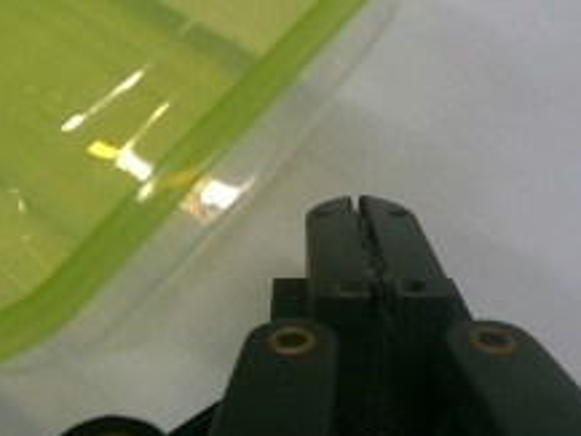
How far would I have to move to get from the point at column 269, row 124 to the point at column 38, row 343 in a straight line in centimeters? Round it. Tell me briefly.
8 cm or so.
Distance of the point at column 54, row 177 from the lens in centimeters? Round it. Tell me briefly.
16 cm.
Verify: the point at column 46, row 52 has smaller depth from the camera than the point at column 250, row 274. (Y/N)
N
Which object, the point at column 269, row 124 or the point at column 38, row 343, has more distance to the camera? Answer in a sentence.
That would be the point at column 269, row 124.
